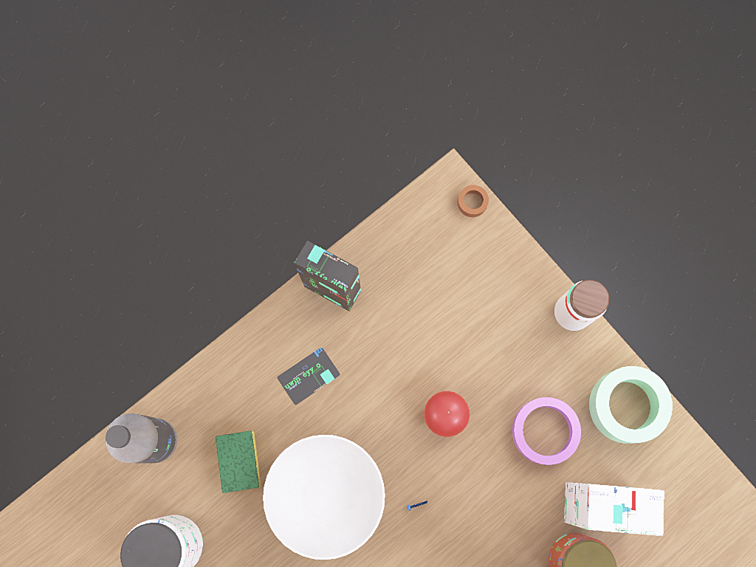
Edge to edge, the roll of tape at [653, 394] spans 0.12 m.
The roll of tape at [653, 394] lies at a distance from the box at [328, 275] of about 0.54 m.
The depth of the roll of tape at [653, 394] is 1.43 m.
